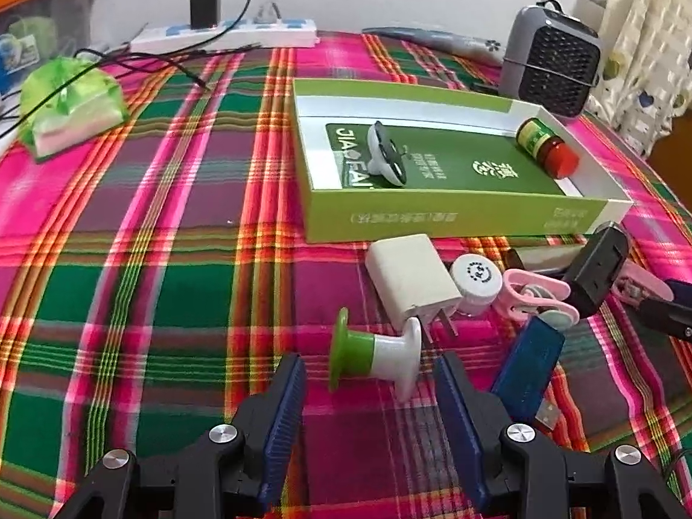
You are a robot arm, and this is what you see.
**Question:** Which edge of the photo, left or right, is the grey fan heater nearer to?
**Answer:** right

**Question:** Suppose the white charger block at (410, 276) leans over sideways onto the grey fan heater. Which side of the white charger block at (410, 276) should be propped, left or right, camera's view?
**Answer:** right

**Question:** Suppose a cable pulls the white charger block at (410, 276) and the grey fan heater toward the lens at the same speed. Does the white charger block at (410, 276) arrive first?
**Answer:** yes

